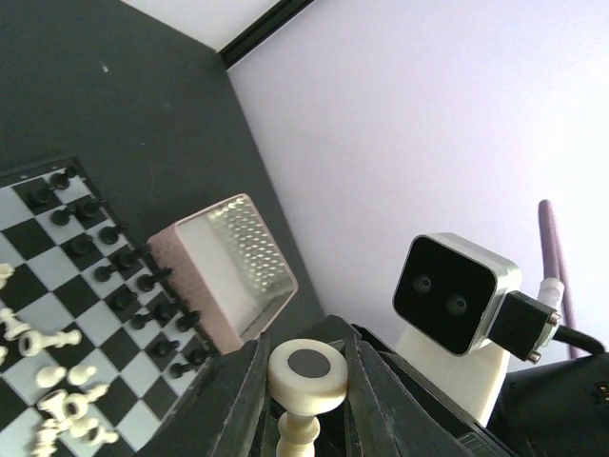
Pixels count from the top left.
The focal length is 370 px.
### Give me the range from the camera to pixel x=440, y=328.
Approximately 6.3 inches

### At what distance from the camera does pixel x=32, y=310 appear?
Approximately 11.7 inches

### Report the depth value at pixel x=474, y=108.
Approximately 24.5 inches

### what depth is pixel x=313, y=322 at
Approximately 26.8 inches

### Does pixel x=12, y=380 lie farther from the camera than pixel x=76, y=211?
No

